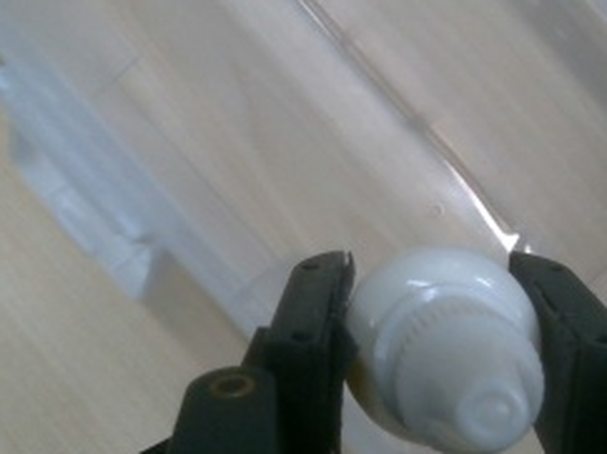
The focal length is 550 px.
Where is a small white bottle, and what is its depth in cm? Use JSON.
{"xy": [440, 314], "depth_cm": 7.7}
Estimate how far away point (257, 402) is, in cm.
6.7
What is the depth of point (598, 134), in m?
0.245
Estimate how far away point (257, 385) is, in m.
0.071
